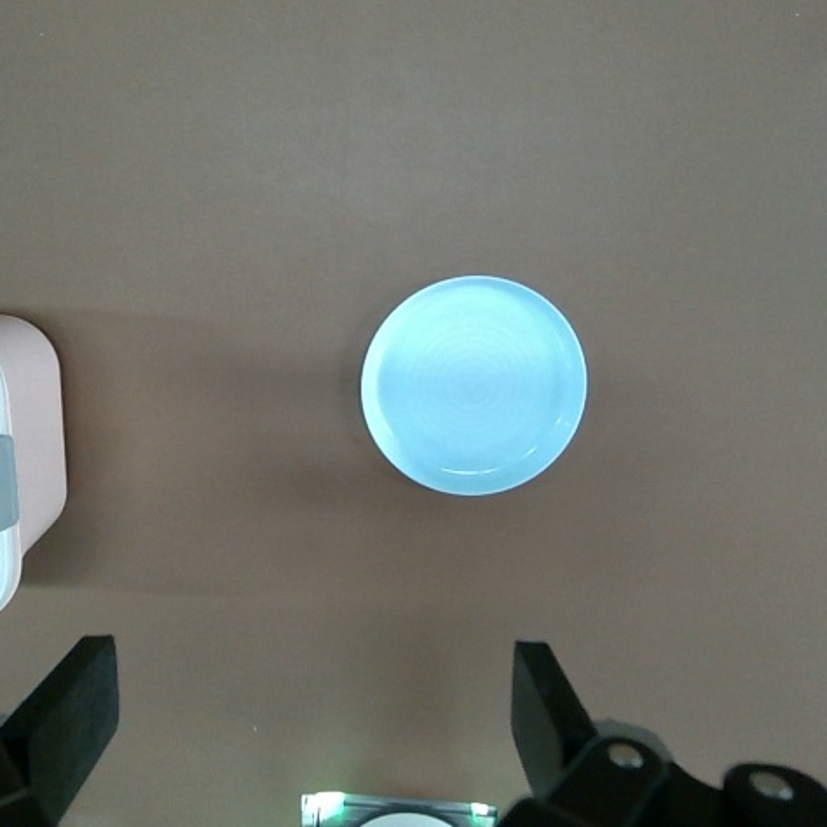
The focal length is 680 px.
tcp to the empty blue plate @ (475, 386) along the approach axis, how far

approx. 41.0 centimeters

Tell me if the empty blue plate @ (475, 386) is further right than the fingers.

yes

